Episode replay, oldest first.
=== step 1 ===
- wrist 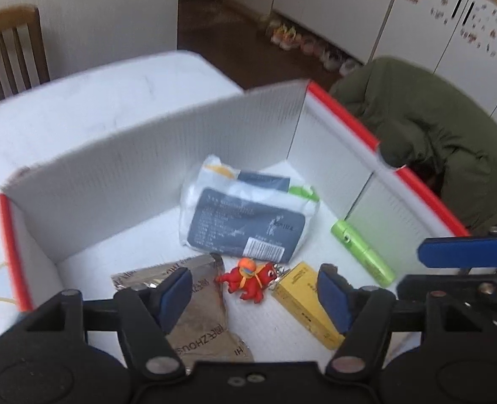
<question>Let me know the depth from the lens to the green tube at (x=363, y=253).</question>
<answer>0.289m.</answer>
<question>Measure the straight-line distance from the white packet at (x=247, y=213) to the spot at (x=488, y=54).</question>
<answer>1.655m.</answer>
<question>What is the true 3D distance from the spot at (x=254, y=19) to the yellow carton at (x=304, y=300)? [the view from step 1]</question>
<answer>2.715m.</answer>
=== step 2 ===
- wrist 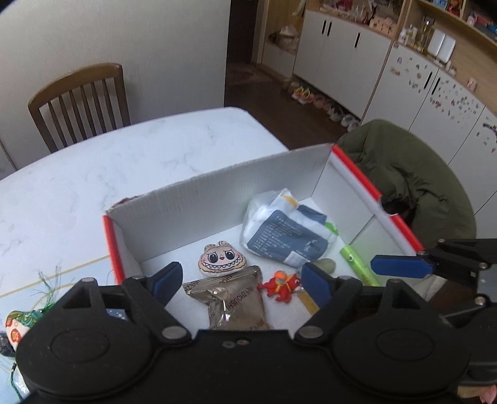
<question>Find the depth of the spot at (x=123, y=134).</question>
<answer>0.422m.</answer>
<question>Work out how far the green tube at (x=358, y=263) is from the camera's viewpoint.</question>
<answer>0.285m.</answer>
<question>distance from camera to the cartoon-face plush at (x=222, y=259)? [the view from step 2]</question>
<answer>0.250m.</answer>
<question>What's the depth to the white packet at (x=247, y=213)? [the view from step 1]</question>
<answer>0.260m.</answer>
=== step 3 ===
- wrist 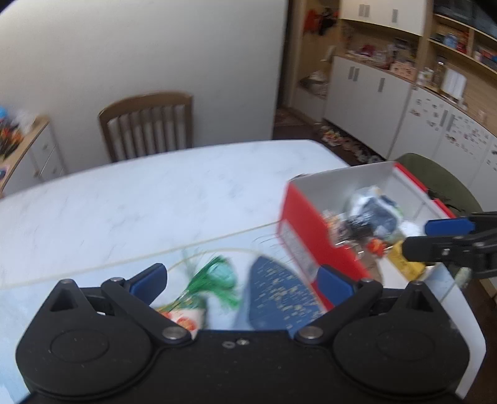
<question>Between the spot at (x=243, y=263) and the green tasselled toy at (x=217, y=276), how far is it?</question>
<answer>0.055m.</answer>
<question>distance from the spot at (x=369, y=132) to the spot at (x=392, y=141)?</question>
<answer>0.296m.</answer>
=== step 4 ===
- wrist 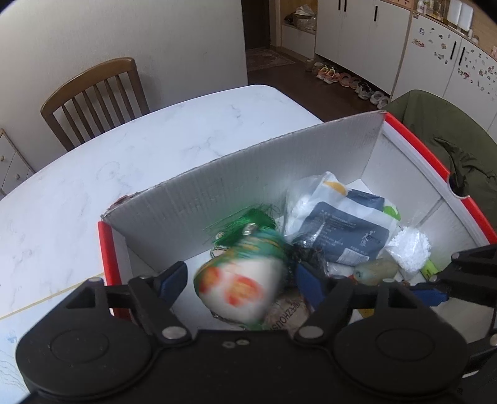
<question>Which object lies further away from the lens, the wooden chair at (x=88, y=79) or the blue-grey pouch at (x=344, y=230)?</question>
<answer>The wooden chair.</answer>
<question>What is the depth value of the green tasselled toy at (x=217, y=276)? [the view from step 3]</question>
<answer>0.301m.</answer>
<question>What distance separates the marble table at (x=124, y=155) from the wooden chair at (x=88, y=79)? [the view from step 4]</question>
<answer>0.684m.</answer>
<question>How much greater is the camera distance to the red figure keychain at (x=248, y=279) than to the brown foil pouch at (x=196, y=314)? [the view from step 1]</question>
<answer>0.039m.</answer>
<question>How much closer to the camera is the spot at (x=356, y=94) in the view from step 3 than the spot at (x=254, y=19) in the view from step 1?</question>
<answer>0.448m.</answer>
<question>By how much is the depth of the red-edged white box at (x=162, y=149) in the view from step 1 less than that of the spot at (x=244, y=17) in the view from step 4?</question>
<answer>1.757m.</answer>
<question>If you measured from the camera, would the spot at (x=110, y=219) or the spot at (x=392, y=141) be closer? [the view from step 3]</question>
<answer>The spot at (x=110, y=219).</answer>
